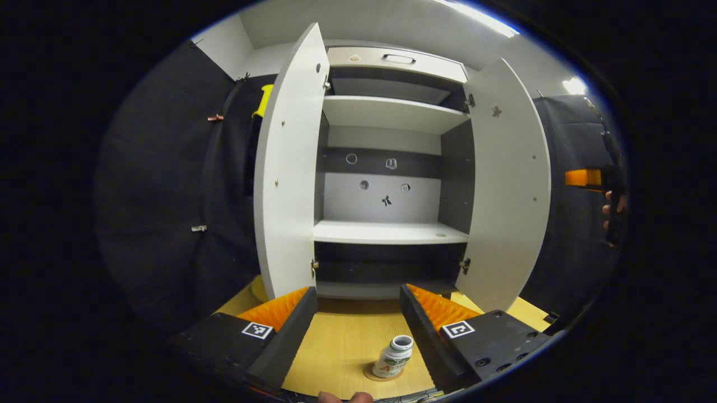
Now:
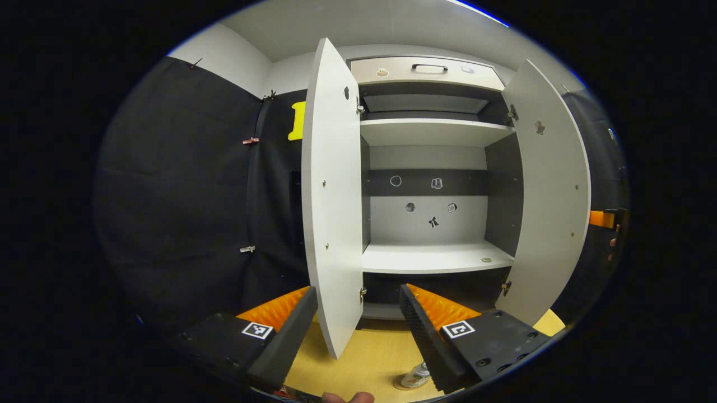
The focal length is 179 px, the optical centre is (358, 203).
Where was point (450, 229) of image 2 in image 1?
[402, 209]
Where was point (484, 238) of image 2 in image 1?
[437, 219]
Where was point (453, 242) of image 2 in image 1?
[406, 221]
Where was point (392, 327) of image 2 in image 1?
[350, 309]
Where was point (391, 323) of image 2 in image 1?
[348, 303]
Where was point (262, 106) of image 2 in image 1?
[234, 86]
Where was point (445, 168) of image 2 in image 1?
[401, 150]
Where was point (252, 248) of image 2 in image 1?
[203, 228]
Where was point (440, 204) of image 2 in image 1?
[393, 183]
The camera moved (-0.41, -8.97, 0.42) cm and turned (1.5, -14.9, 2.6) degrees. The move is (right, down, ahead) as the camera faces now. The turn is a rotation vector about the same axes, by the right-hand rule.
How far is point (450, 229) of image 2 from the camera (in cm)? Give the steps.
Same point in image 1: (402, 209)
Lens distortion: too large to triangulate
Estimated depth ~ 67.9 cm
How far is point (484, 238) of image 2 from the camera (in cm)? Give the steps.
Same point in image 1: (437, 219)
Lens distortion: too large to triangulate
Estimated depth ~ 64.1 cm
